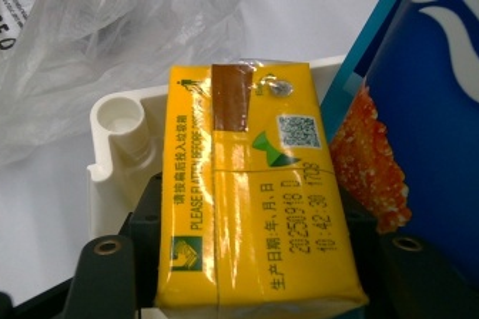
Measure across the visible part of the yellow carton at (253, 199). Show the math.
Actual size ≈ 4.2 cm
Edge pixels: (160, 205), (339, 195)
Size in the image = √((339 - 160)² + (205 - 195)²) = 179 px
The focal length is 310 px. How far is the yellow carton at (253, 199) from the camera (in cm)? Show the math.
Distance from the camera = focal length · actual size / size in the image = 310 · 4.2 / 179 = 7.3 cm
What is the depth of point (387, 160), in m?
0.08
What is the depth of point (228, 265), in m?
0.07
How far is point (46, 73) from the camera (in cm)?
13.6
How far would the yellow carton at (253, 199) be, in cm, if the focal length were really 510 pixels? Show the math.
Distance from the camera = focal length · actual size / size in the image = 510 · 4.2 / 179 = 12.0 cm
